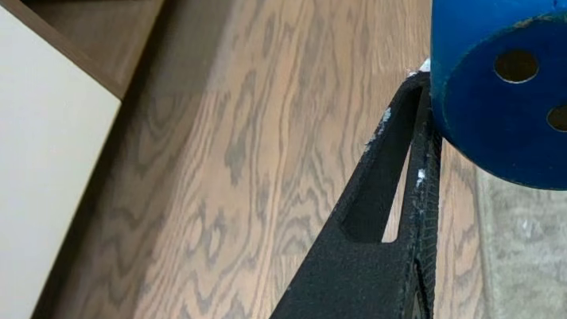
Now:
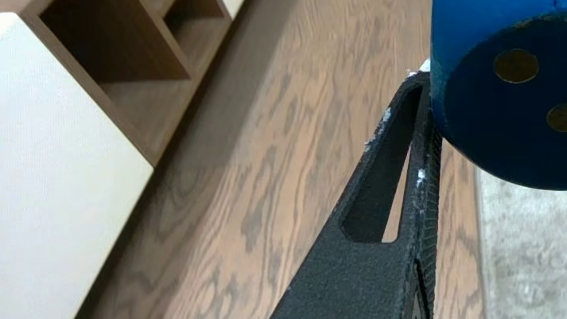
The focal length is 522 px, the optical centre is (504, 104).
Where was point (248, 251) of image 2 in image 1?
[234, 184]
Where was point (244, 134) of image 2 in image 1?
[220, 57]
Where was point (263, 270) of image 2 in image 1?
[251, 204]
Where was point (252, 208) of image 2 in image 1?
[234, 138]
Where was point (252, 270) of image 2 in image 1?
[239, 203]
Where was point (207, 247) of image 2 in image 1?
[191, 179]
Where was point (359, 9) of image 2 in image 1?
out of view
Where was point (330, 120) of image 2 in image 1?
[312, 40]
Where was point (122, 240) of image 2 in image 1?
[101, 173]
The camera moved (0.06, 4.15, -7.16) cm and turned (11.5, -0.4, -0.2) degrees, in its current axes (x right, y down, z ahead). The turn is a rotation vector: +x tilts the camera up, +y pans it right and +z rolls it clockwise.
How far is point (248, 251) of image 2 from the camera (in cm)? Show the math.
Match in image 1: (234, 184)
Lens distortion: small
Without the rotation = (234, 184) rotated by (-11.5, 0.4, 0.2) degrees = (224, 295)
Shift in y = 295 - 251 = 44 px
Pixels from centre = 295 - 104 = 191 px
Depth = (focal length × move down - pixels from centre × move ahead) / shift = (522 × 4.15 - 191 × (-7.16)) / 44 = (2166.3 - (-1367.56)) / 44 = 3533.86 / 44 = 80.3 cm
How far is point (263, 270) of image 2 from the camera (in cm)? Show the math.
Match in image 1: (251, 204)
Lens distortion: small
Without the rotation = (251, 204) rotated by (-11.5, 0.4, 0.2) degrees = (240, 317)
Shift in y = 317 - 270 = 47 px
Pixels from centre = 317 - 104 = 213 px
Depth = (focal length × move down - pixels from centre × move ahead) / shift = (522 × 4.15 - 213 × (-7.16)) / 47 = (2166.3 - (-1525.08)) / 47 = 3691.38 / 47 = 78.5 cm
